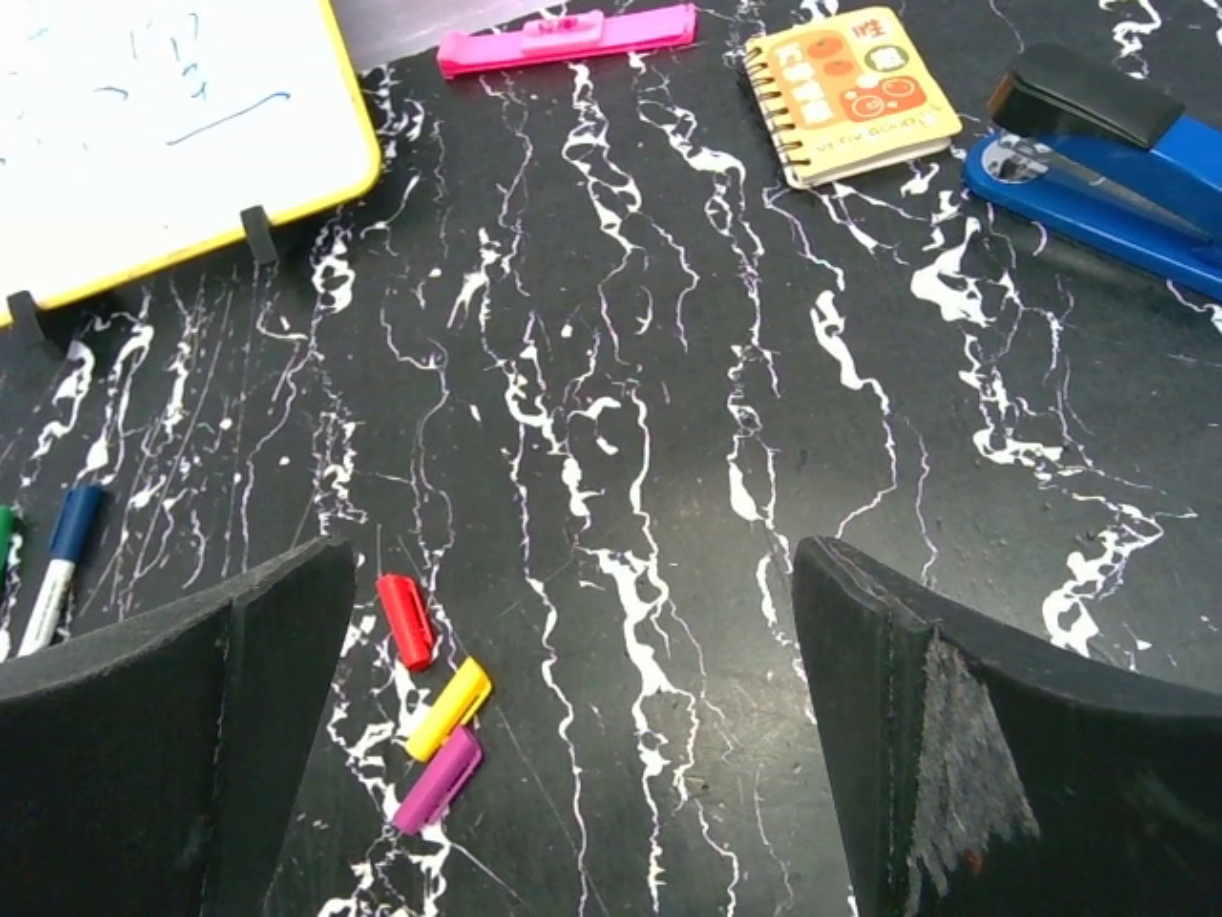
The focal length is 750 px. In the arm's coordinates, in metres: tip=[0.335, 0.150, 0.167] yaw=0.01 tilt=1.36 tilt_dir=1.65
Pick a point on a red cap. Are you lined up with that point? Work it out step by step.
Red cap: pixel (401, 593)
Going straight down, the gripper lands at: (695, 686)
Offset right in the image ≈ -0.121 m
Offset up in the image ≈ 0.042 m
Image right, in the arm's axes = (cos(yaw), sin(yaw)) = (cos(0.01), sin(0.01)) = (1.000, 0.010)
Image up, in the arm's axes = (-sin(yaw), cos(yaw)) = (-0.010, 1.000)
Move = offset right × image right + offset up × image up = -0.121 × (1.000, 0.010) + 0.042 × (-0.010, 1.000) = (-0.121, 0.041) m
Goal = tip + move = (0.335, 0.150) + (-0.121, 0.041) = (0.214, 0.191) m
Distance to move = √((-0.121)² + 0.041²) = 0.128 m
Lined up (within 0.02 m)? 0.128 ≥ 0.02, so no
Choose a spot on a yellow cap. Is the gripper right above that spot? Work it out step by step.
Yellow cap: pixel (468, 688)
Going straight down, the gripper lands at: (695, 686)
Offset right in the image ≈ -0.087 m
Offset up in the image ≈ 0.002 m
Image right, in the arm's axes = (cos(yaw), sin(yaw)) = (cos(0.01), sin(0.01)) = (1.000, 0.010)
Image up, in the arm's axes = (-sin(yaw), cos(yaw)) = (-0.010, 1.000)
Move = offset right × image right + offset up × image up = -0.087 × (1.000, 0.010) + 0.002 × (-0.010, 1.000) = (-0.087, 0.001) m
Goal = tip + move = (0.335, 0.150) + (-0.087, 0.001) = (0.248, 0.151) m
Distance to move = √((-0.087)² + 0.001²) = 0.087 m
Lined up (within 0.02 m)? 0.087 ≥ 0.02, so no
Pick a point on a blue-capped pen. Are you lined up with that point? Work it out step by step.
Blue-capped pen: pixel (69, 535)
Going straight down, the gripper lands at: (695, 686)
Offset right in the image ≈ -0.308 m
Offset up in the image ≈ 0.086 m
Image right, in the arm's axes = (cos(yaw), sin(yaw)) = (cos(0.01), sin(0.01)) = (1.000, 0.010)
Image up, in the arm's axes = (-sin(yaw), cos(yaw)) = (-0.010, 1.000)
Move = offset right × image right + offset up × image up = -0.308 × (1.000, 0.010) + 0.086 × (-0.010, 1.000) = (-0.309, 0.083) m
Goal = tip + move = (0.335, 0.150) + (-0.309, 0.083) = (0.026, 0.233) m
Distance to move = √((-0.309)² + 0.083²) = 0.320 m
Lined up (within 0.02 m)? 0.320 ≥ 0.02, so no
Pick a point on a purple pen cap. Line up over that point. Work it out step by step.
Purple pen cap: pixel (455, 763)
Going straight down, the gripper lands at: (695, 686)
Offset right in the image ≈ -0.090 m
Offset up in the image ≈ -0.025 m
Image right, in the arm's axes = (cos(yaw), sin(yaw)) = (cos(0.01), sin(0.01)) = (1.000, 0.010)
Image up, in the arm's axes = (-sin(yaw), cos(yaw)) = (-0.010, 1.000)
Move = offset right × image right + offset up × image up = -0.090 × (1.000, 0.010) + (-0.025) × (-0.010, 1.000) = (-0.090, -0.026) m
Goal = tip + move = (0.335, 0.150) + (-0.090, -0.026) = (0.245, 0.124) m
Distance to move = √((-0.090)² + (-0.026)²) = 0.094 m
Already lined up (within 0.02 m)? 0.094 ≥ 0.02, so no
